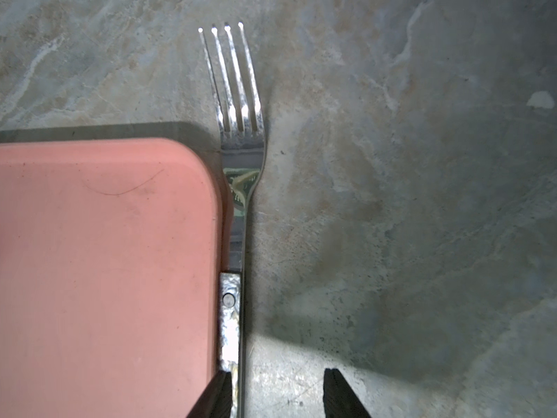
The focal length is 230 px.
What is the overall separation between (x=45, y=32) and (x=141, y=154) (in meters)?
0.116

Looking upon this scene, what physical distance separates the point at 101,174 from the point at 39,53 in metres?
0.098

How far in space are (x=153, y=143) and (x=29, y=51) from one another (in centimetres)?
12.7

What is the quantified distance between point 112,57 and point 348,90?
0.143 m

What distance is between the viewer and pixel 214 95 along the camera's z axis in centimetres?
12.2

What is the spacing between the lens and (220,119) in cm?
12.2

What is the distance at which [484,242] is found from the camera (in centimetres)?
9.9

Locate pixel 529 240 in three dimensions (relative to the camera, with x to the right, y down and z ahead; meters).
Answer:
(0.099, 0.012, 0.095)

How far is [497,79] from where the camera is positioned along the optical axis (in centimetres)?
9.7

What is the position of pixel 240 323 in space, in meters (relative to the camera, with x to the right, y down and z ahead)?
(-0.020, 0.054, 0.118)

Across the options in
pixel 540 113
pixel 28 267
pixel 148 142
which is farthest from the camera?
pixel 28 267

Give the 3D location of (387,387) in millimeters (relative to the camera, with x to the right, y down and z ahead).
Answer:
(51, 78, 112)

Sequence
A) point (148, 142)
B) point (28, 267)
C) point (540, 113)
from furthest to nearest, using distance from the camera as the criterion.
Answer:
point (28, 267), point (148, 142), point (540, 113)

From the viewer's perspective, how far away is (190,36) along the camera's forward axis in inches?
5.05

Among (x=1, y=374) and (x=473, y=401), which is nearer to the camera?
(x=473, y=401)

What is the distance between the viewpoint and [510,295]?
99 millimetres

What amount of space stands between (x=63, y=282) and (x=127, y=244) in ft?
0.175

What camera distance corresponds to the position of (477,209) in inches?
3.85

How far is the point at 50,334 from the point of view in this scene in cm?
14.9

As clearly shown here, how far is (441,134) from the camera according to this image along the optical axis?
10.1 centimetres

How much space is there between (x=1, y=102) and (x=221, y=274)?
20.2 cm

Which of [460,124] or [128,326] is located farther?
[128,326]

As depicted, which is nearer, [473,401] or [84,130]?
[473,401]
